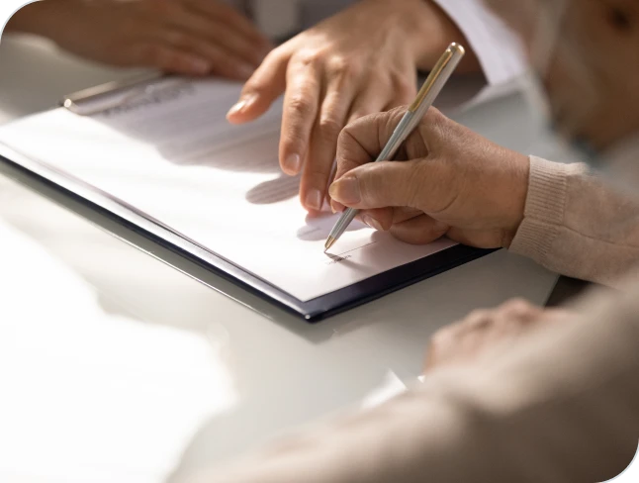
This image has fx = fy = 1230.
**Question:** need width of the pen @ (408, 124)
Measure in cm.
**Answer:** 0.8

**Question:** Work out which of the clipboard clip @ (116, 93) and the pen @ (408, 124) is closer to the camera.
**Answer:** pen

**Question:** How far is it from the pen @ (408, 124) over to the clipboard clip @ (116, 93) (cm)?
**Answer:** 29.4

